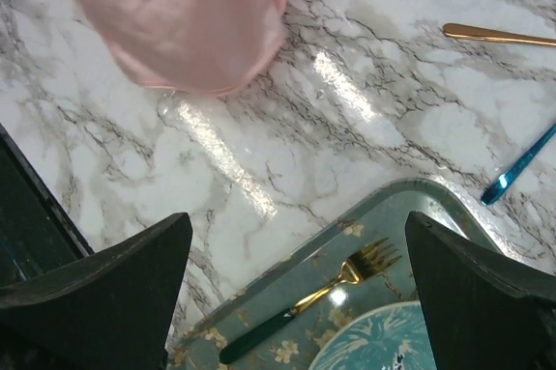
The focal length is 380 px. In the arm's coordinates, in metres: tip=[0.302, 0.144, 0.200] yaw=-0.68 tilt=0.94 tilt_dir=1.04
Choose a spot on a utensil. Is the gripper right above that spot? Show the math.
Utensil: pixel (372, 259)
Where the gripper would land: (348, 206)
Gap right in the image ≈ 0.019 m
Gap up in the image ≈ -0.045 m
Image right, in the arm's axes = (cos(yaw), sin(yaw)) = (cos(-0.68), sin(-0.68)) = (0.778, -0.629)
Image up, in the arm's axes = (-sin(yaw), cos(yaw)) = (0.629, 0.778)
Move = gap right × image right + gap up × image up = 0.019 × (0.778, -0.629) + (-0.045) × (0.629, 0.778) = (-0.014, -0.047) m
New position = tip + move = (0.302, 0.144) + (-0.014, -0.047) = (0.288, 0.097) m
Length of the move = √((-0.014)² + (-0.047)²) = 0.049 m
Lined up (within 0.02 m)? 0.049 ≥ 0.02, so no
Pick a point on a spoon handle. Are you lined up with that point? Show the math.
Spoon handle: pixel (456, 30)
Where the gripper would land: (348, 206)
Gap right in the image ≈ 0.093 m
Gap up in the image ≈ 0.146 m
Image right, in the arm's axes = (cos(yaw), sin(yaw)) = (cos(-0.68), sin(-0.68)) = (0.778, -0.629)
Image up, in the arm's axes = (-sin(yaw), cos(yaw)) = (0.629, 0.778)
Move = gap right × image right + gap up × image up = 0.093 × (0.778, -0.629) + 0.146 × (0.629, 0.778) = (0.164, 0.055) m
New position = tip + move = (0.302, 0.144) + (0.164, 0.055) = (0.466, 0.199) m
Length of the move = √(0.164² + 0.055²) = 0.173 m
Lined up (within 0.02 m)? 0.173 ≥ 0.02, so no
